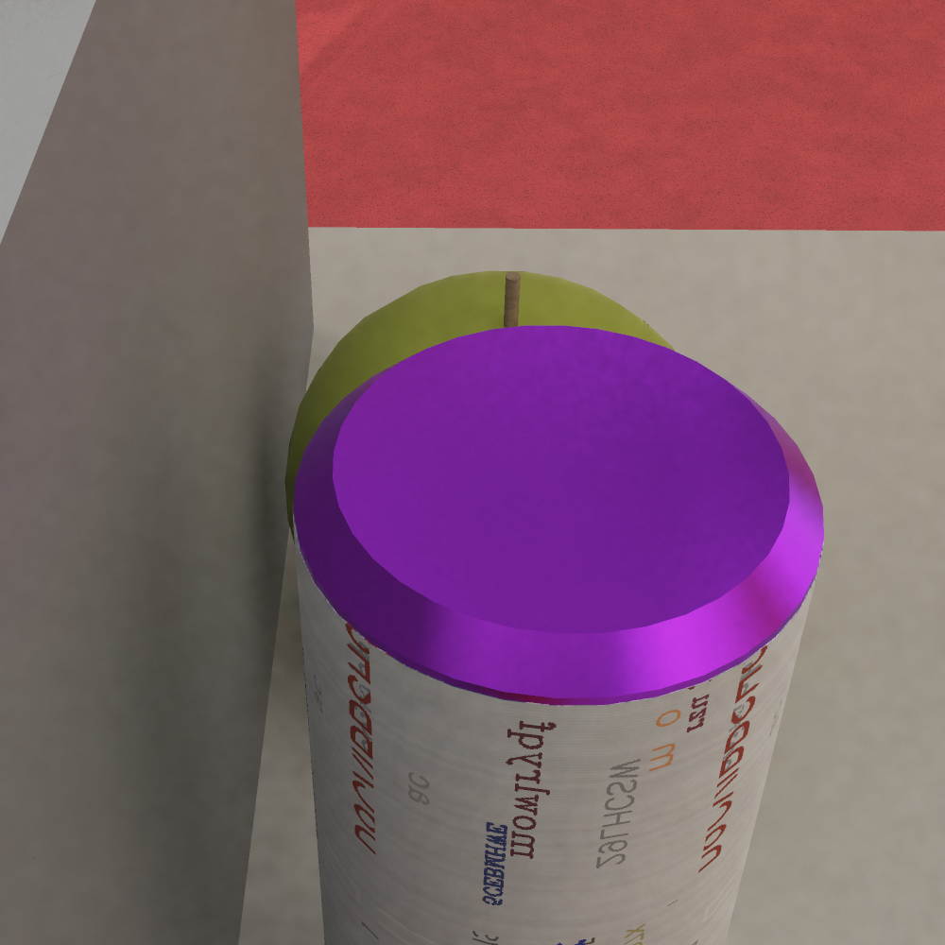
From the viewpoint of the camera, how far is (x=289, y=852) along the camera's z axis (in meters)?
0.276

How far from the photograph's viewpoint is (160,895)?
188mm

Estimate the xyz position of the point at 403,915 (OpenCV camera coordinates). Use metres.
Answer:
(-0.007, 0.048, 0.169)

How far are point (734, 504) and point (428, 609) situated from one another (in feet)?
0.106

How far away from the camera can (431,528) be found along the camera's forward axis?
14.7 cm

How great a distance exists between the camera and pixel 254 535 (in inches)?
10.85

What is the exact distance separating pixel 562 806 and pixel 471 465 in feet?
0.111

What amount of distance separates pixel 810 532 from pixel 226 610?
0.116 metres

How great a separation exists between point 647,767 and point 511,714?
0.016 m

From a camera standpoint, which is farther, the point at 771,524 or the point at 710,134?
the point at 710,134

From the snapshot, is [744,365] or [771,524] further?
[744,365]

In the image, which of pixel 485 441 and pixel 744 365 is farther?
pixel 744 365

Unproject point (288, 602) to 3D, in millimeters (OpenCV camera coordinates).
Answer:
(-38, 27, 321)

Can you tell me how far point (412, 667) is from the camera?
0.461 ft

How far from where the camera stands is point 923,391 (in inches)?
14.82

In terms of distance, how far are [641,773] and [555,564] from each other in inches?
0.85

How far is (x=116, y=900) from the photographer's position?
0.535 feet

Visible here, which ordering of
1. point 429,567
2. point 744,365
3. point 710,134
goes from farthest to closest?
1. point 710,134
2. point 744,365
3. point 429,567

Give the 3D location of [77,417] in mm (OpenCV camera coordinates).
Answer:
(-36, -5, 142)

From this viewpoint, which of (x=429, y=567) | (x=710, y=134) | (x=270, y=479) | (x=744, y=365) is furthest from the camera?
(x=710, y=134)

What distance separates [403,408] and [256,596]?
0.128m

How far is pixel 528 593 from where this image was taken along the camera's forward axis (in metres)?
0.141

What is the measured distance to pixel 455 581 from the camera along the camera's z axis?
142mm
